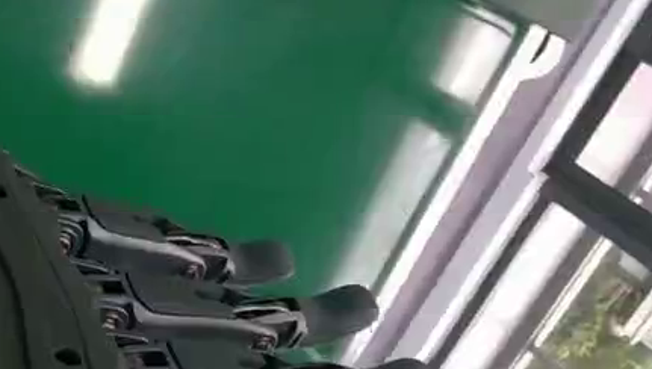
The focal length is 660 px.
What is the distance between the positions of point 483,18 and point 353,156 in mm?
189

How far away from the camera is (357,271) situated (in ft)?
2.414

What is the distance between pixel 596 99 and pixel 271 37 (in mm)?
2110

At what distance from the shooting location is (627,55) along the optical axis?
2266 mm

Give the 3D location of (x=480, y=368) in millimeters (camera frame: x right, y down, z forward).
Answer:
(614, 728, 2591)

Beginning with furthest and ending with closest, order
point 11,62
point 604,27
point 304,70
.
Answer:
point 604,27
point 304,70
point 11,62

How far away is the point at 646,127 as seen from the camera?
7.503 ft

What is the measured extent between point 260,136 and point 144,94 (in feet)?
0.371

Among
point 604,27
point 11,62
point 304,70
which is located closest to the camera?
point 11,62

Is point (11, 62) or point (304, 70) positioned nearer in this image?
point (11, 62)

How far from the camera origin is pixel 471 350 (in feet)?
8.555

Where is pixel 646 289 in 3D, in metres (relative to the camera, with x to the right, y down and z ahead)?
(1.133, 0.371, 2.271)

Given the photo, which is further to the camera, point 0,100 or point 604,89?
point 604,89

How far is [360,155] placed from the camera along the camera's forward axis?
62.5cm

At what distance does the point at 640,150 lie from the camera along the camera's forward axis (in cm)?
230.3

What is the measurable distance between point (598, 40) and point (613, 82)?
206 mm

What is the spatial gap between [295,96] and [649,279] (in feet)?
6.978

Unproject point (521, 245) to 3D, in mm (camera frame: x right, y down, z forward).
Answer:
(744, 232, 2473)

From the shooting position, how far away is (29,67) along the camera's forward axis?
1.265 feet

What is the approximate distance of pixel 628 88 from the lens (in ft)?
7.563

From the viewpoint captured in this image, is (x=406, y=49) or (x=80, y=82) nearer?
(x=80, y=82)

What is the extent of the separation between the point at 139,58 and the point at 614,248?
2.260 m

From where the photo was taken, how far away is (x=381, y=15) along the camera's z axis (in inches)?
21.47
